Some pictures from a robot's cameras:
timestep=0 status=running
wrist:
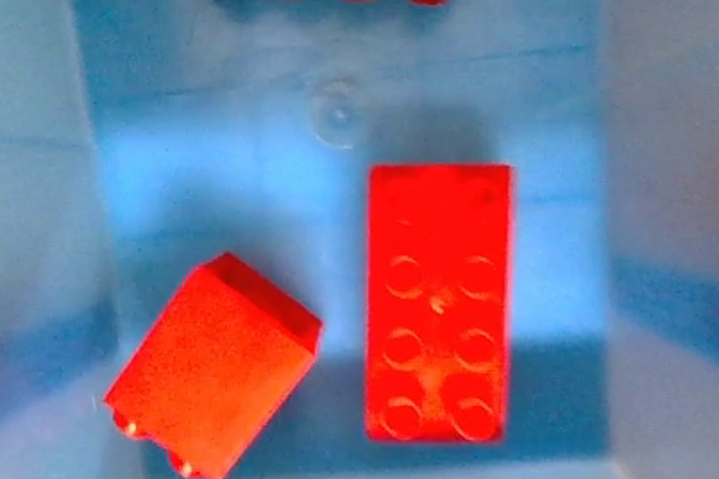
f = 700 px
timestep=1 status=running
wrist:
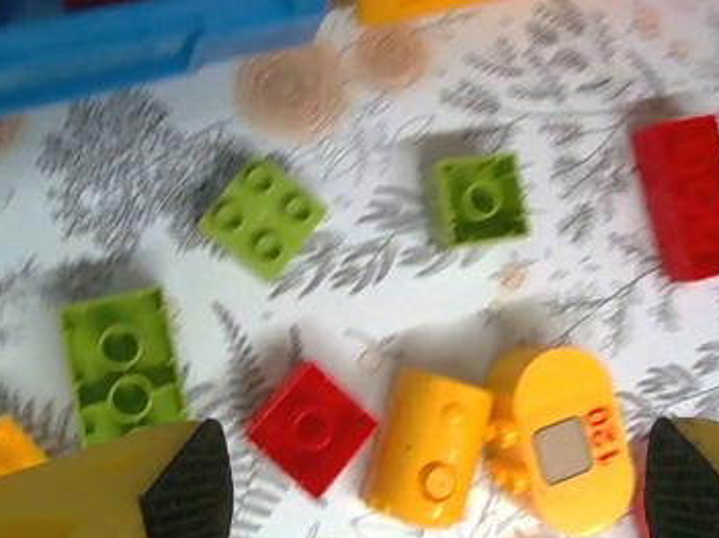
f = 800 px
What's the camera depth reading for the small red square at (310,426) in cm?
25.6 centimeters
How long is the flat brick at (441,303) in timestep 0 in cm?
6.1 centimeters
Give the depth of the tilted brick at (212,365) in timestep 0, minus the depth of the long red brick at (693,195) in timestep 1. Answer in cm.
-16.8 centimeters
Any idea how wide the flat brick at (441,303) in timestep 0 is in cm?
3.1 centimeters
